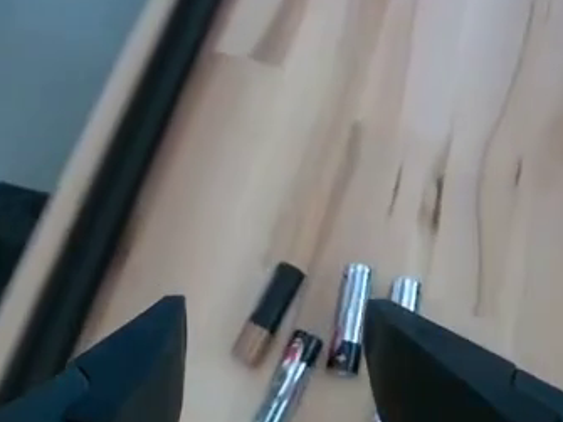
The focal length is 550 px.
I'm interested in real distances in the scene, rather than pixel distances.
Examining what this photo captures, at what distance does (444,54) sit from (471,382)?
0.935 feet

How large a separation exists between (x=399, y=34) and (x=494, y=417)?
0.30 metres

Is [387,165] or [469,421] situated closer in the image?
[469,421]

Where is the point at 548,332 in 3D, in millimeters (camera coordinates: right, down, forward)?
(121, 56, 258)

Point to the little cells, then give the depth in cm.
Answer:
[315,350], 25.1 cm

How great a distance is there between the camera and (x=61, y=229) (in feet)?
0.91

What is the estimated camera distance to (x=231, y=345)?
0.852 feet

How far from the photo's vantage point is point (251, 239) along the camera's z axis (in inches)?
11.08

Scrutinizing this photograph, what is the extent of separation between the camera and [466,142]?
0.985 ft

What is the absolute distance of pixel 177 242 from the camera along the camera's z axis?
0.28 m

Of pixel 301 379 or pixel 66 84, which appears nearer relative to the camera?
pixel 301 379

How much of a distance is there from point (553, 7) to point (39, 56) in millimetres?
1343

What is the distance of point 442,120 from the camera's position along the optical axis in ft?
1.00

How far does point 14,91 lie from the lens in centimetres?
134.2

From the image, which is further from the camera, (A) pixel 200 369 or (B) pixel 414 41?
(B) pixel 414 41

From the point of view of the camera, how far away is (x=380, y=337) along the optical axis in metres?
0.10

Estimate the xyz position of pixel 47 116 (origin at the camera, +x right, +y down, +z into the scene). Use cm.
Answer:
(-57.9, -23.3, 130.6)

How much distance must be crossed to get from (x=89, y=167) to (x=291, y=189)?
0.11 m
